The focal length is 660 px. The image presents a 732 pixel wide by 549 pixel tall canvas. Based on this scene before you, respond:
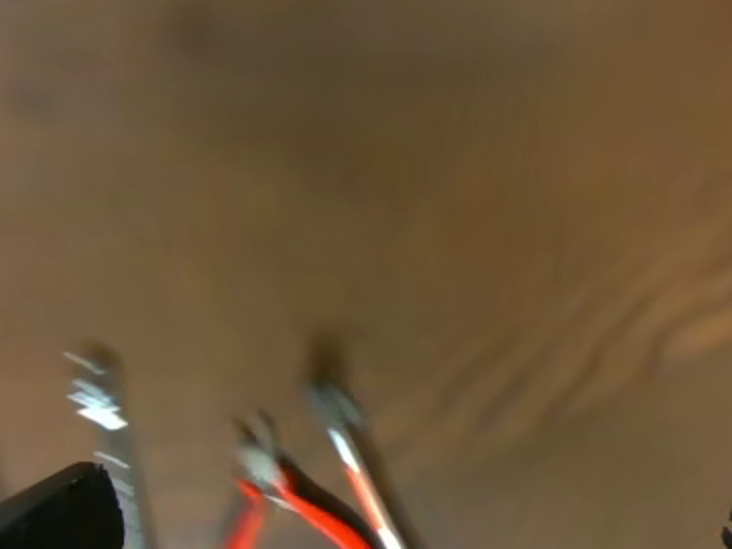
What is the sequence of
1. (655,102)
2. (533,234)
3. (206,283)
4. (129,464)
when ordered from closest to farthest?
1. (129,464)
2. (206,283)
3. (533,234)
4. (655,102)

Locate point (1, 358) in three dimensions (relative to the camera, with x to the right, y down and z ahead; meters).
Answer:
(-0.176, 0.041, 0.331)

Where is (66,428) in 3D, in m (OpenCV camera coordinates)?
(-0.144, 0.074, 0.327)

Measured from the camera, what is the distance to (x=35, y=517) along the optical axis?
0.079 m

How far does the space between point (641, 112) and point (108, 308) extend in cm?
32.8

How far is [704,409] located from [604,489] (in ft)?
0.251

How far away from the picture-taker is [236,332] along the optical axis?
34.5 centimetres

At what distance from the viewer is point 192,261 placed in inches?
13.80

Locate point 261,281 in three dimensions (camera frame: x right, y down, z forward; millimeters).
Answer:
(-54, 4, 352)

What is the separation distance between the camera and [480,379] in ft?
1.158

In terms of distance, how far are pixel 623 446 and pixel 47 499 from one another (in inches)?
13.05

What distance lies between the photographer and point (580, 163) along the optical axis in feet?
1.269

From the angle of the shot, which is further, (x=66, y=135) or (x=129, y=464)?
(x=66, y=135)

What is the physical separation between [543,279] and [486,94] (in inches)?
4.57

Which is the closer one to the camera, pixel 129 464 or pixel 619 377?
pixel 129 464

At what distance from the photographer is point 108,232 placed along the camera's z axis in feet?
1.146

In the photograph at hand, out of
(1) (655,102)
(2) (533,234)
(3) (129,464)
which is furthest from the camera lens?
(1) (655,102)

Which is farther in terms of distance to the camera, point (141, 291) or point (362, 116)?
point (362, 116)

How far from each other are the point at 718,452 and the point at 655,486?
0.044 metres

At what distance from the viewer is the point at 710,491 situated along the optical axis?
35.2 cm

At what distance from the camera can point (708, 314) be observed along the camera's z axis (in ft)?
1.230

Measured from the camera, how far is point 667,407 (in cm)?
36.0

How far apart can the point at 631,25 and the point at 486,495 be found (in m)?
0.304
